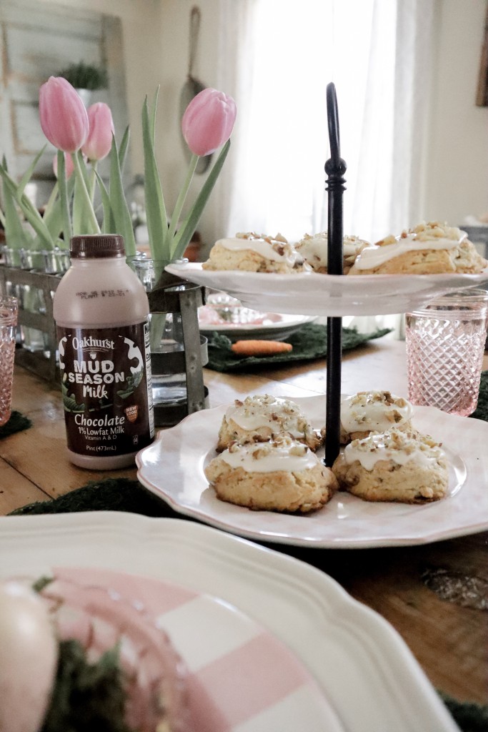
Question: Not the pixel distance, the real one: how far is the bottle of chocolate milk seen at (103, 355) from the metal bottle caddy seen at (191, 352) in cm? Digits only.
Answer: 13.3

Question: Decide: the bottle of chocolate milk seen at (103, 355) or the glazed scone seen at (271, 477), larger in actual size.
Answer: bottle of chocolate milk

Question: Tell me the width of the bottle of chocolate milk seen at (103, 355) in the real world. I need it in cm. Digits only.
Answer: 6.9

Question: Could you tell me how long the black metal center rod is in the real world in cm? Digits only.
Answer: 27.6

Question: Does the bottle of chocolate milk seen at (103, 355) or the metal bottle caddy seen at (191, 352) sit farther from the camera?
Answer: metal bottle caddy

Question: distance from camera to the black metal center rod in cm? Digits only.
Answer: 62.9

